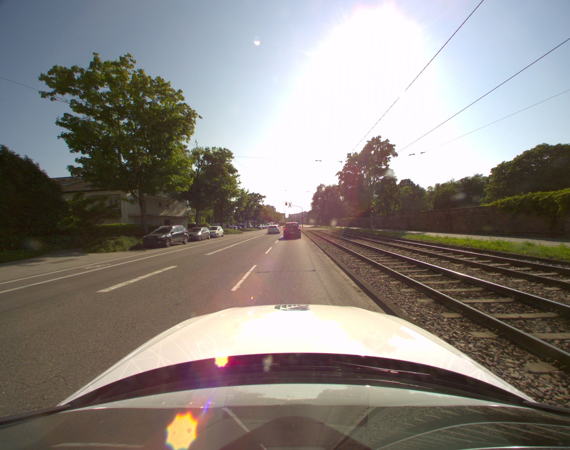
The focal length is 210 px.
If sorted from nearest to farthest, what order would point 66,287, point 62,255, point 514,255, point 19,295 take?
point 19,295
point 66,287
point 514,255
point 62,255

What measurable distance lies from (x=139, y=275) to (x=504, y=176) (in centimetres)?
7171

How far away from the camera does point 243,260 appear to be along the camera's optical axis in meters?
8.77

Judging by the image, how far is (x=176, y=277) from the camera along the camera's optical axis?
6.11 m

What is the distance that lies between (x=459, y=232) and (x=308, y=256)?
1616 cm

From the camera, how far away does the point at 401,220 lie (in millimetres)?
28088

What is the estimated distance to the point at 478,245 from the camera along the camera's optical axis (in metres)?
9.69

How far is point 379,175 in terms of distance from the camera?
34492 mm

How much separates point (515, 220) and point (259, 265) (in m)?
16.7

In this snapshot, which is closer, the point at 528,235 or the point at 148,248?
the point at 528,235

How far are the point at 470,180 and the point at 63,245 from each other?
99776 mm

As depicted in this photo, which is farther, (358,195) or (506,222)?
(358,195)

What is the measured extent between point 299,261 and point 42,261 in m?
13.2

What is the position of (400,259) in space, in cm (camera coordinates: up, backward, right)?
(-143, -854, 446)

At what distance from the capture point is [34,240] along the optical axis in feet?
44.3

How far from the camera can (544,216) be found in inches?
471

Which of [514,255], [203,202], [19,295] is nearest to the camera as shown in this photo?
[19,295]

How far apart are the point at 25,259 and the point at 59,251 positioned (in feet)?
11.1

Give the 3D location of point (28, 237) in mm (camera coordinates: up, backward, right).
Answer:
(-835, -13261, -16209)

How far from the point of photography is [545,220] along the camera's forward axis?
38.9 ft

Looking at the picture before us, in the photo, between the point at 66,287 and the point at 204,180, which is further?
the point at 204,180

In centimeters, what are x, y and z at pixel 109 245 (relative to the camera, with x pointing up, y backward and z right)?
(-148, -1444, -1215)

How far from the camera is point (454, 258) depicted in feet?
25.7
